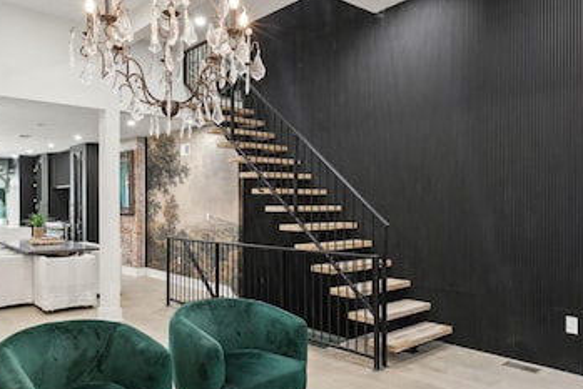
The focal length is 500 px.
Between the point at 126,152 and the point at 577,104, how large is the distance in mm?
7751

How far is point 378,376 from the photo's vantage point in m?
4.02

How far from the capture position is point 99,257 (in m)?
6.24

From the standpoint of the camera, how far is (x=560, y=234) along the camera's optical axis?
4.18m

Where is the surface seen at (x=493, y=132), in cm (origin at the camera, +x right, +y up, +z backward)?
(189, 58, -462)

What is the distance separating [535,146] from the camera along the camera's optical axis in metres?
4.36

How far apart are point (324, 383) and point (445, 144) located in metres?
2.60

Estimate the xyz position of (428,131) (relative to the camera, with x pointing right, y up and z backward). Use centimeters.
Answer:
(142, 65, -512)

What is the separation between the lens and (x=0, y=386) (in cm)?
204

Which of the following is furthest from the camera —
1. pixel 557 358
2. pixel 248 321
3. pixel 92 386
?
pixel 557 358

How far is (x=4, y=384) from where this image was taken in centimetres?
203

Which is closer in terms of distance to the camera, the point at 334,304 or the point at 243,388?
the point at 243,388

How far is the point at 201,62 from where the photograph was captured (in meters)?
7.25

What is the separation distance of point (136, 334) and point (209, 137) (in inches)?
200

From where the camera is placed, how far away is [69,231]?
39.7ft

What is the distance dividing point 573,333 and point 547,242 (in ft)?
2.50

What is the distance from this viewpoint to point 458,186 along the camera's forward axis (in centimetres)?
486

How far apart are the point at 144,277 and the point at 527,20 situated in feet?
23.8

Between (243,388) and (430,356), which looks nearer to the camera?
(243,388)

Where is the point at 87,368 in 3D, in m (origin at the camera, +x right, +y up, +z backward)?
(-1.08, -0.93, -2.65)

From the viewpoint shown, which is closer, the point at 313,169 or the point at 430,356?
the point at 430,356

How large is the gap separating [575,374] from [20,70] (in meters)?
5.84

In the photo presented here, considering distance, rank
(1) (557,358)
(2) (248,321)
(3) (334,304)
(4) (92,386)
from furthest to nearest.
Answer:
(3) (334,304)
(1) (557,358)
(2) (248,321)
(4) (92,386)
